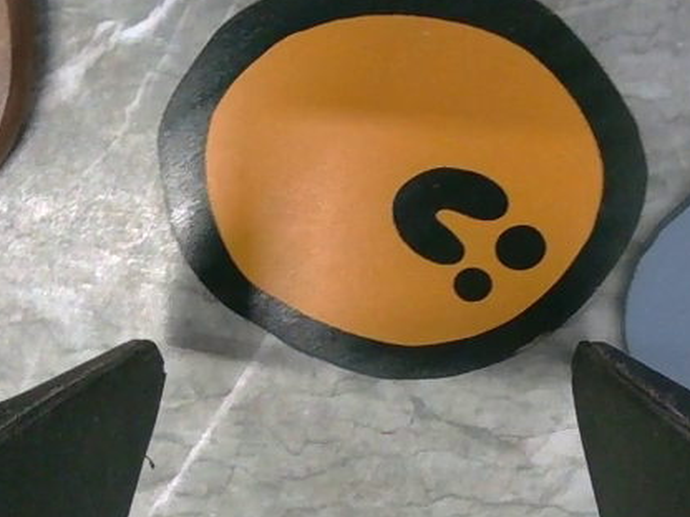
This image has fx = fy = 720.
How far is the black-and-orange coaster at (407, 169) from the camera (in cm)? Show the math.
True span: about 8.8 cm
Opposite edges: (206, 46), (596, 286)
Span in pixels = sqrt((596 - 206)^2 + (286 - 46)^2) = 458 px
Depth = focal length * true span / span in pixels = 720 * 8.8 / 458 = 13.8 cm
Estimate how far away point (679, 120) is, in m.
0.13
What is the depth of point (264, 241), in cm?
14.5
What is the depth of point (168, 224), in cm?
14.7
